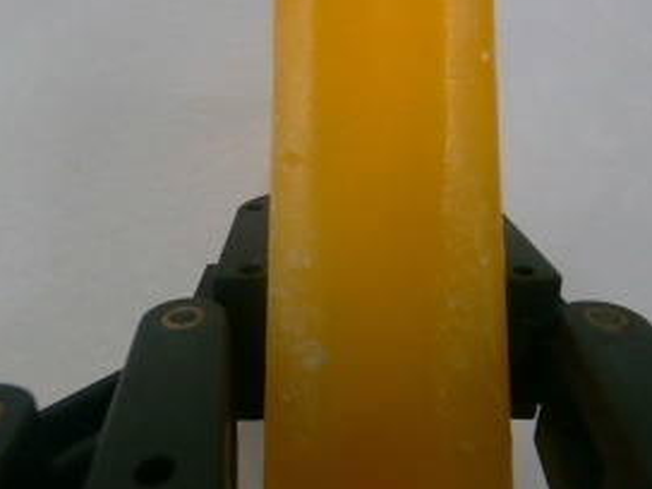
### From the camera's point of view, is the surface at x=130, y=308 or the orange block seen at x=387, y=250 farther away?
The surface at x=130, y=308.

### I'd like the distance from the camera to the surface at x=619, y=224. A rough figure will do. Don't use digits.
Fourteen centimetres.

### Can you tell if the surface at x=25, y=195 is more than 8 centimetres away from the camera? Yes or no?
Yes.

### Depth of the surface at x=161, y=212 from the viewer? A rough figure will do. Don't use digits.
Thirteen centimetres.

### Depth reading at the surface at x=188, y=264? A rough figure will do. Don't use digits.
Thirteen centimetres.

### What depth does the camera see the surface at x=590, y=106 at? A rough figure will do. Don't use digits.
Fifteen centimetres.

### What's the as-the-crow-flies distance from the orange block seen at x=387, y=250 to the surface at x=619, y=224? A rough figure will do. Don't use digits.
Ten centimetres.

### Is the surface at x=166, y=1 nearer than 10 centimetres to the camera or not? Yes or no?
No.

